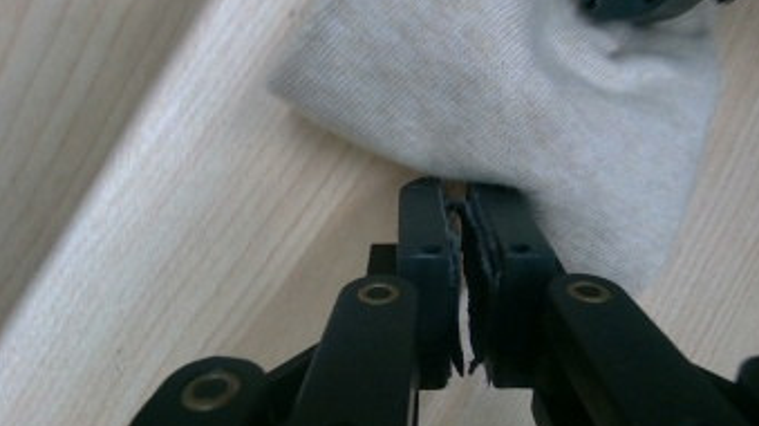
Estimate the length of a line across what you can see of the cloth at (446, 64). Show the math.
Actual span ~ 7.9 cm
Endpoints: (307, 12), (697, 159)
Span in pixels = sqrt((697 - 307)**2 + (159 - 12)**2) = 417 px
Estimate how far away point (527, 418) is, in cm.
11.4
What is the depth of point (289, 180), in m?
0.107
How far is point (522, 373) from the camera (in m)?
0.081
